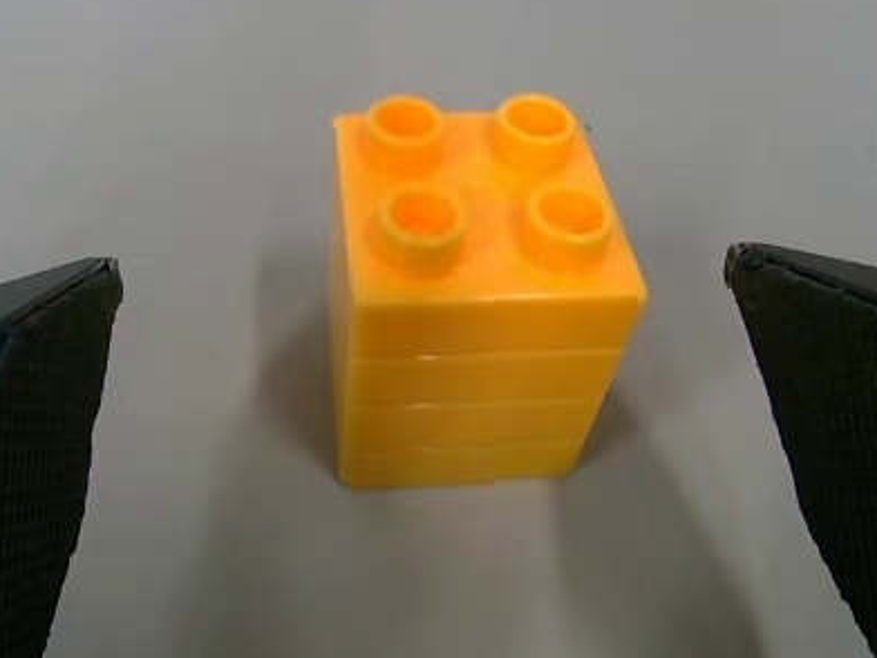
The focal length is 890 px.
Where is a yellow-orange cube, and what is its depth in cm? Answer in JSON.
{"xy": [479, 289], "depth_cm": 9.8}
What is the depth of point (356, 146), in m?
0.112
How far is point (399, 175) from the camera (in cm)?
10.9
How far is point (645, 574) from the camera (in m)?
0.114
